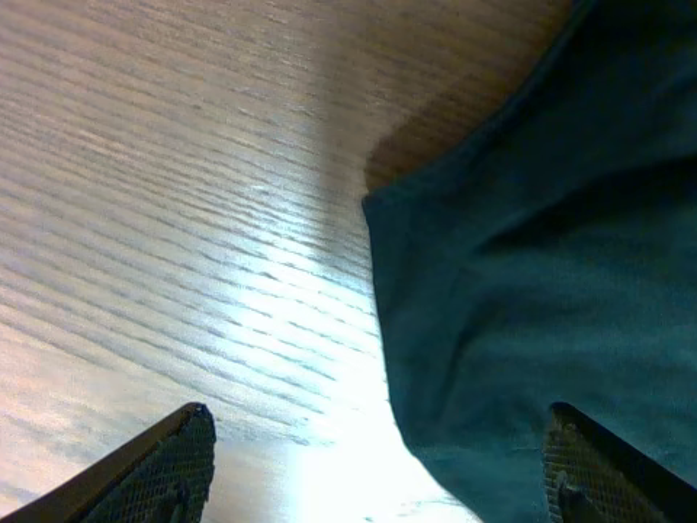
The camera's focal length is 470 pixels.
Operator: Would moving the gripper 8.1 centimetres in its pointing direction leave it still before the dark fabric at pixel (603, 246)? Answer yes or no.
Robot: no
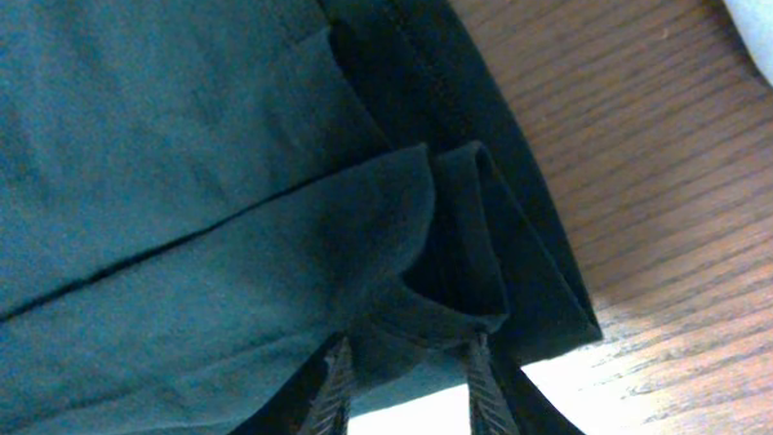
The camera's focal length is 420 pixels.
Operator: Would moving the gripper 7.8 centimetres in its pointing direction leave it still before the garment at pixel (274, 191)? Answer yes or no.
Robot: no
